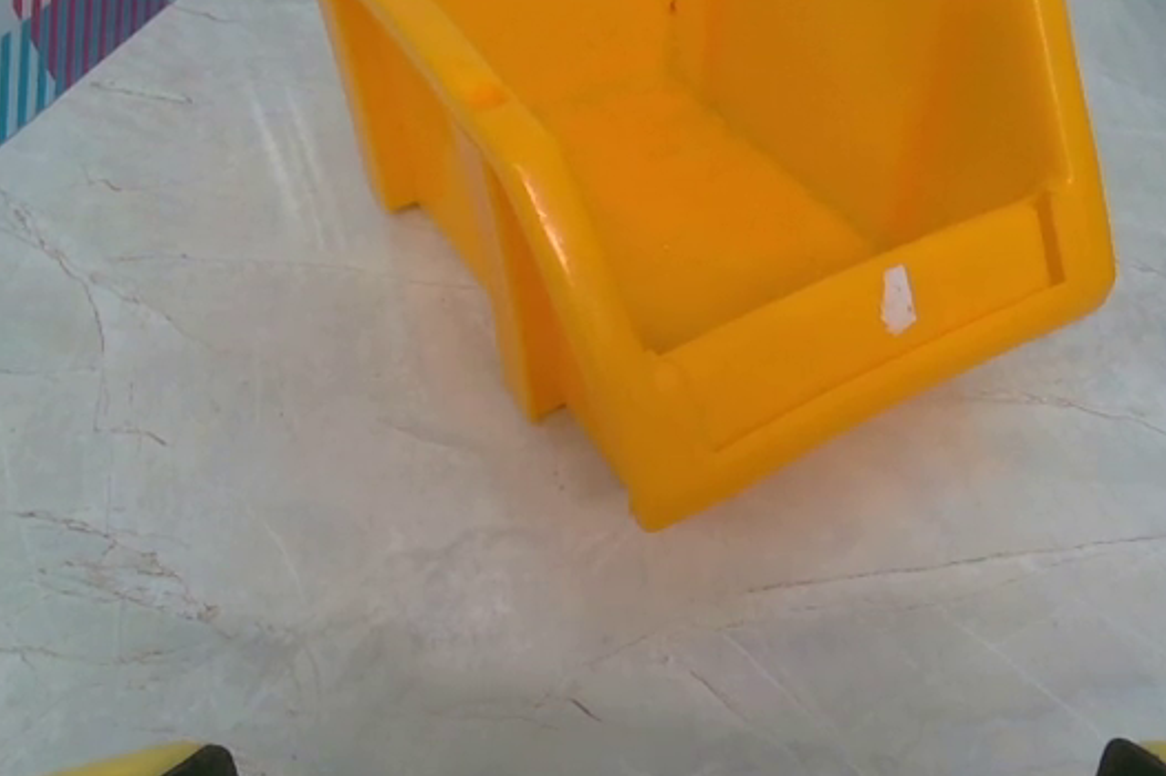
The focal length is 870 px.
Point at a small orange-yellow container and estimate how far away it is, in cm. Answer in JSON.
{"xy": [757, 180], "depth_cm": 25.6}
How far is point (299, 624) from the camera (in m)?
0.17
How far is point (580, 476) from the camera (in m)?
0.19
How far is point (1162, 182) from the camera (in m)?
0.26
